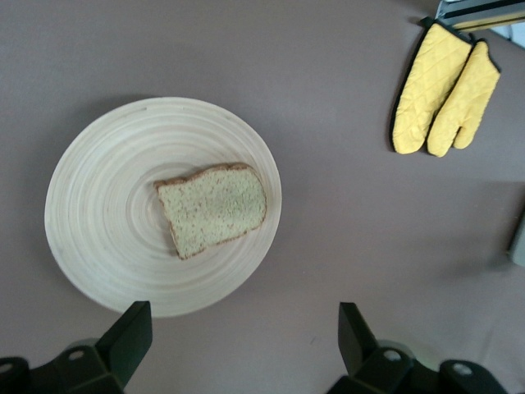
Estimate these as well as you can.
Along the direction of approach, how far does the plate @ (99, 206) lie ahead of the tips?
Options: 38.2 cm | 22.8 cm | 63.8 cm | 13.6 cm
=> 22.8 cm
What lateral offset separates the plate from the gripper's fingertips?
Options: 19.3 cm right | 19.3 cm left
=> 19.3 cm left
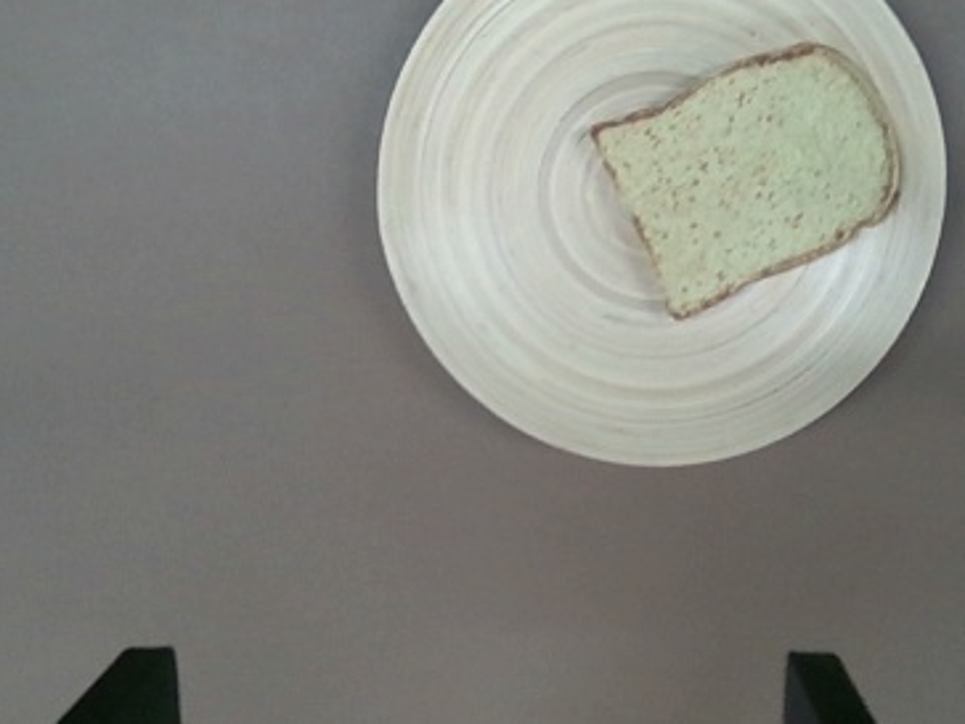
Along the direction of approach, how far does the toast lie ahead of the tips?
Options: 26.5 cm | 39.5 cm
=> 39.5 cm
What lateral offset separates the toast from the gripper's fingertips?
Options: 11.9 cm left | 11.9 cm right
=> 11.9 cm right
